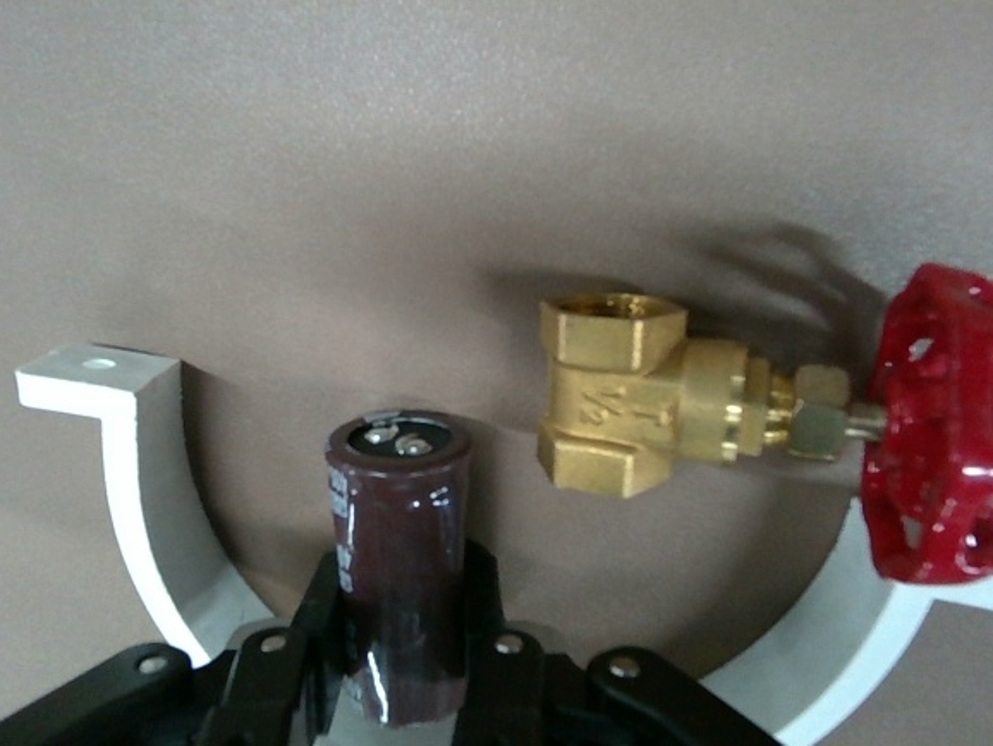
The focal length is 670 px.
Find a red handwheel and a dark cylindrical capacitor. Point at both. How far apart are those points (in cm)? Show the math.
Red handwheel: at (930, 468), depth ≈ 9.6 cm
Dark cylindrical capacitor: at (399, 464), depth ≈ 12.8 cm
Gap across the image ≈ 8.0 cm
Depth gap = 12.8 − 9.6 = 3.2 cm
Distance = √(gap across the image² + depth gap²) = √(8.0² + 3.2²) = 8.6 cm
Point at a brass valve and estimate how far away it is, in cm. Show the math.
Position in the image: (646, 396)
Edges: (550, 393), (848, 400)
Size in the image = √((848 − 550)² + (400 − 393)²) = 298 px
Actual size ≈ 4.9 cm
Depth = focal length × actual size ÷ size in the image = 670 × 4.9 ÷ 298 = 11.0 cm
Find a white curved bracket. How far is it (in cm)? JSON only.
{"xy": [196, 599], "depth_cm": 15.1}
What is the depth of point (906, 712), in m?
0.153
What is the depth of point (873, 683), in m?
0.125
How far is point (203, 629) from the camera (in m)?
0.149
